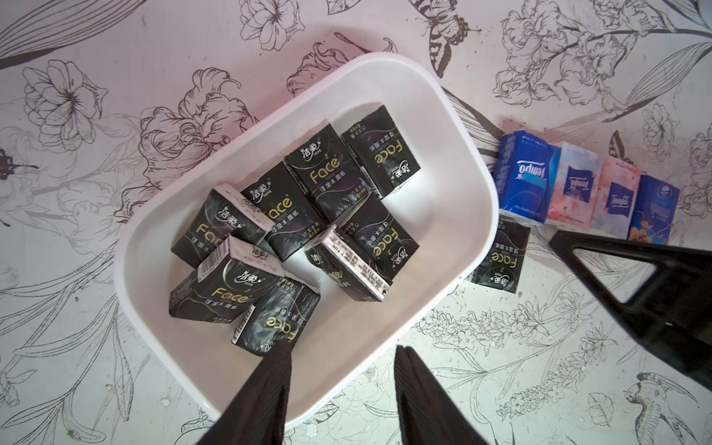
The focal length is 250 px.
The white storage box at (x=479, y=181) is at a depth of 18.8 cm.
Pixel (x=129, y=374) is at a depth of 20.4 cm.
Pixel (x=55, y=29) is at a depth of 19.0 cm.
Pixel (x=234, y=196) is at a depth of 17.6 cm.
Pixel (x=543, y=249) is at a depth of 27.1 cm.
Pixel (x=382, y=122) is at a depth of 20.9 cm.
